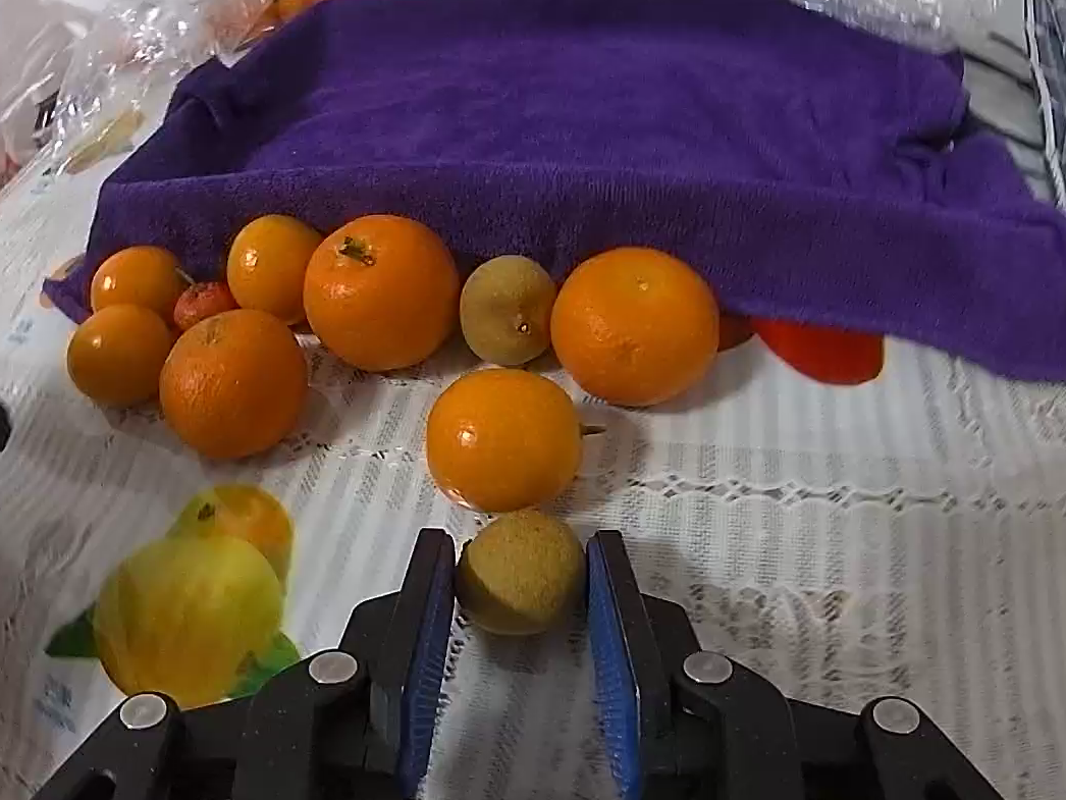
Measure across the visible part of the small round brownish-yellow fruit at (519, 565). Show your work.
Actual span ≈ 2.4 cm
Endpoints: (517, 512), (523, 636)
Apparent span = √((523 − 517)² + (636 − 512)²) = 124 px
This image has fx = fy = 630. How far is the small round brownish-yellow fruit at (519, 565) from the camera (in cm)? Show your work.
Depth = focal length × actual span ÷ apparent span = 630 × 2.4 ÷ 124 = 12.2 cm
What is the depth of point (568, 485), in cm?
13.1
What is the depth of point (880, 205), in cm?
13.7
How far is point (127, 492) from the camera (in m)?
0.154
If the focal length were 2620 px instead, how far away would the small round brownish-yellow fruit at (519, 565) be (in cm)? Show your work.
Depth = focal length × actual span ÷ apparent span = 2620 × 2.4 ÷ 124 = 50.7 cm
